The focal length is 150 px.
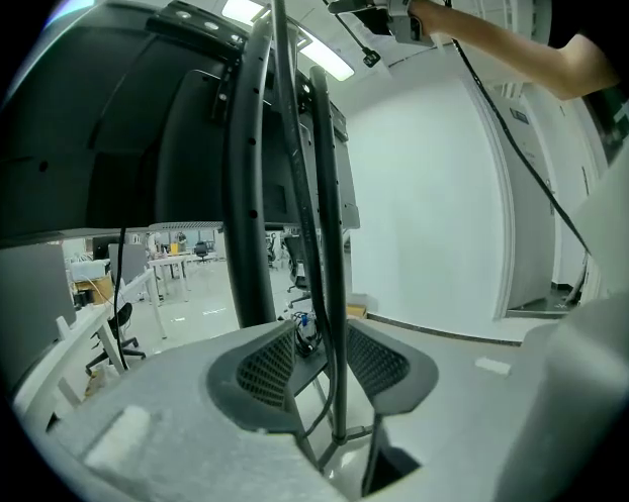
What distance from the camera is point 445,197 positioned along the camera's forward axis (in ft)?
2.975

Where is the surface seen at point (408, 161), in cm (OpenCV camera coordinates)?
(79.5, -76.8, 106.2)

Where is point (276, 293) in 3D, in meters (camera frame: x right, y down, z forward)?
(-0.638, 0.717, 2.490)

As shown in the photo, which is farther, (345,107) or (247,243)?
(345,107)

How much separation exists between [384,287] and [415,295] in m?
0.292

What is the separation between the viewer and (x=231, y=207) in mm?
148

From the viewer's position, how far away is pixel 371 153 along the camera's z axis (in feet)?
4.221

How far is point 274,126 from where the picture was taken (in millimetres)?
264

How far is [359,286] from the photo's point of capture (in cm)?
158.5

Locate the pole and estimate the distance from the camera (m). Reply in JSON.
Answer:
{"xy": [336, 324], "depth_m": 0.337}

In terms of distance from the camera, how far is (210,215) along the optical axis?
0.182m

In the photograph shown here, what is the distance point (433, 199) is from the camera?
97.6cm

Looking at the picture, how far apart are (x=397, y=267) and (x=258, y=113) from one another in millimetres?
1422

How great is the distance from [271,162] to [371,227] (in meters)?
1.305

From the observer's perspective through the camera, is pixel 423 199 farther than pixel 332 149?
Yes

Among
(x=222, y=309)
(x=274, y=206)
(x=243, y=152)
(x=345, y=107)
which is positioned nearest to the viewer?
(x=243, y=152)

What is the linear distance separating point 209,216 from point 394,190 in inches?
55.36

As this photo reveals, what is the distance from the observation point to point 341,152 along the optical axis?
22.58 inches
